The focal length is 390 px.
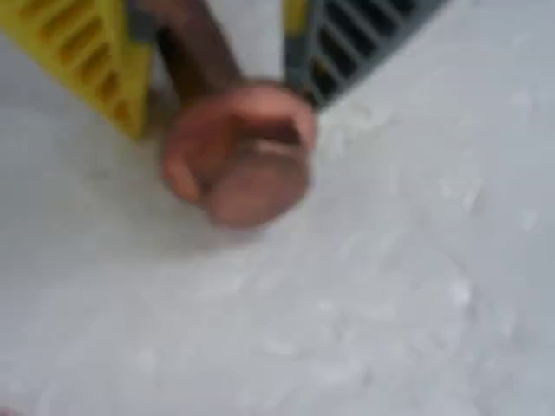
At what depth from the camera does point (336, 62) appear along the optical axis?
0.276 feet

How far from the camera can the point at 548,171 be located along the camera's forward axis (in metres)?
0.124

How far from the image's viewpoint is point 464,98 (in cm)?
12.2

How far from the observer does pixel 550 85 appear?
121mm

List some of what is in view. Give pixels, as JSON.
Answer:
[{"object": "bolt", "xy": [238, 152]}]

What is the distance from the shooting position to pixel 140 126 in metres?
0.110
